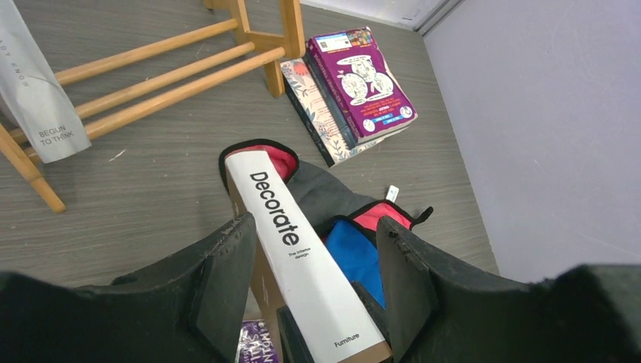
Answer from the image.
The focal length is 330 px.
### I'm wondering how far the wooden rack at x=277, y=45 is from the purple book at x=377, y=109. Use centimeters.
About 19.7 centimeters.

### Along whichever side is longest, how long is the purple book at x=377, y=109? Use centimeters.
About 20.1 centimeters.

